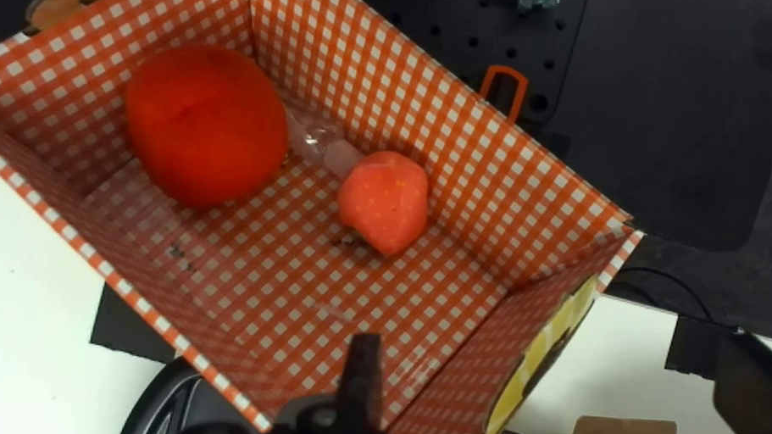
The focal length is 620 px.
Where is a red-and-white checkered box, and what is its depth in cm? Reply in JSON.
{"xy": [306, 307], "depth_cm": 34.2}
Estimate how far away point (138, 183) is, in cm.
35.0
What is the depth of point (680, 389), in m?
0.390
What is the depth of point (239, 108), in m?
0.295
